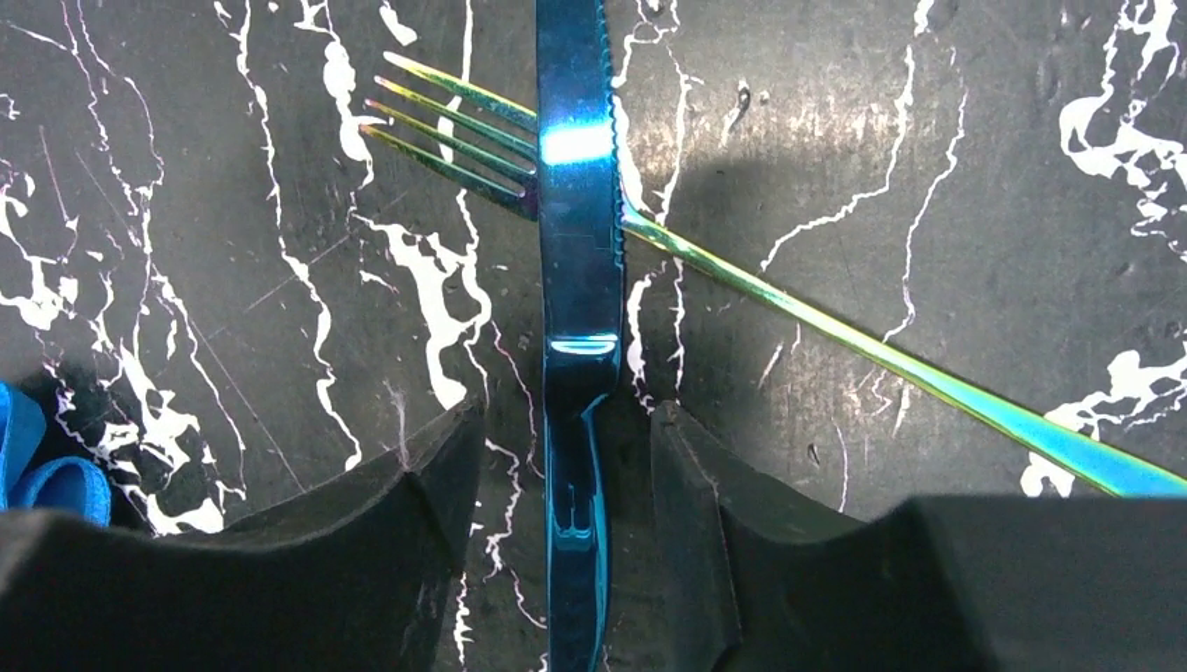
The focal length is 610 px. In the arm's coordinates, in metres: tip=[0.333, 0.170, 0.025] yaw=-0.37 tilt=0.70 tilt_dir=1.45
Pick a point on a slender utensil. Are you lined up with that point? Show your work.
Slender utensil: at (1110, 468)
Going straight down, the gripper lands at: (569, 404)
Gap right in the picture: about 0.128 m
Gap up in the picture: about -0.010 m
Picture right, in the arm's axes = (cos(yaw), sin(yaw)) = (cos(-0.37), sin(-0.37)) = (0.932, -0.362)
Picture up, in the arm's axes = (-sin(yaw), cos(yaw)) = (0.362, 0.932)
Move = gap right * picture right + gap up * picture up = 0.128 * (0.932, -0.362) + (-0.010) * (0.362, 0.932) = (0.116, -0.056) m
Goal = tip + move = (0.333, 0.170) + (0.116, -0.056) = (0.449, 0.114) m
Length of the move = sqrt(0.116^2 + (-0.056)^2) = 0.129 m
Lined up (within 0.02 m)? 0.129 >= 0.02, so no
